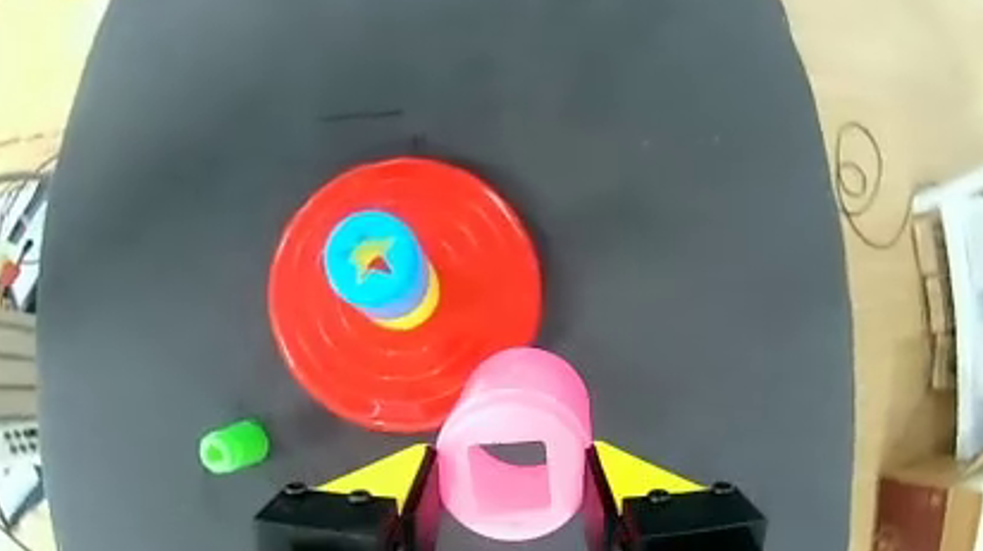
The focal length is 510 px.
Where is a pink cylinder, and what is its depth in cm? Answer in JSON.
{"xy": [526, 397], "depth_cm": 11.0}
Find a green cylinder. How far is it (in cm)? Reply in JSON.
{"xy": [239, 444], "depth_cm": 24.8}
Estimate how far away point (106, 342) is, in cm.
28.2
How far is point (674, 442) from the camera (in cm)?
31.8
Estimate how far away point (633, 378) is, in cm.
32.2
